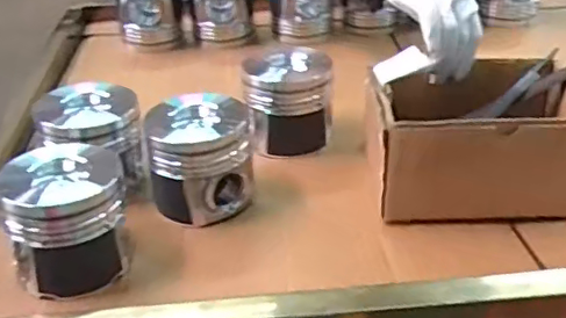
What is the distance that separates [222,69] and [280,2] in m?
0.12

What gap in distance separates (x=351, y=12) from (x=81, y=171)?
0.57 meters

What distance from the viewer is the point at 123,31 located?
3.207ft

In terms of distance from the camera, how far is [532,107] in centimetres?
68.8

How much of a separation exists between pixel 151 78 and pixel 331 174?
1.367ft

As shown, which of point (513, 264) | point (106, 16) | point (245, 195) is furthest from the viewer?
point (106, 16)

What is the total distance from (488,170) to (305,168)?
180 mm

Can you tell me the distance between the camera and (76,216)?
0.51 metres

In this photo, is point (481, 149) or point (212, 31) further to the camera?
point (212, 31)

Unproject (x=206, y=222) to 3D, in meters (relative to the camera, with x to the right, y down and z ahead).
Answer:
(-0.068, 0.056, 0.596)

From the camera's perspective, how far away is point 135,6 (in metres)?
0.94

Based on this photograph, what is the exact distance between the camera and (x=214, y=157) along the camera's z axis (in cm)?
59.0

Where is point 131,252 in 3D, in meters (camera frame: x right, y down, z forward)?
(-0.129, 0.079, 0.569)

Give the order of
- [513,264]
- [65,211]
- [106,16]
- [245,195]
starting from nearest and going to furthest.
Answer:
[65,211] → [513,264] → [245,195] → [106,16]

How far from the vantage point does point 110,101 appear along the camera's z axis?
0.63m

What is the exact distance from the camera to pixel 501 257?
0.56m

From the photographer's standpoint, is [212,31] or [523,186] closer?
[523,186]

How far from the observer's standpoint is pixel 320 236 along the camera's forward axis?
0.58 meters

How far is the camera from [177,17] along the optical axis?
38.08 inches

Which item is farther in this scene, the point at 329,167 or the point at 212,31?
the point at 212,31

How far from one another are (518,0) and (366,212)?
540 millimetres

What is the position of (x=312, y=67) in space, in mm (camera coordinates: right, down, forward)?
(30, -95, 689)

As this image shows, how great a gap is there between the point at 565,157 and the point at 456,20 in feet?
0.54
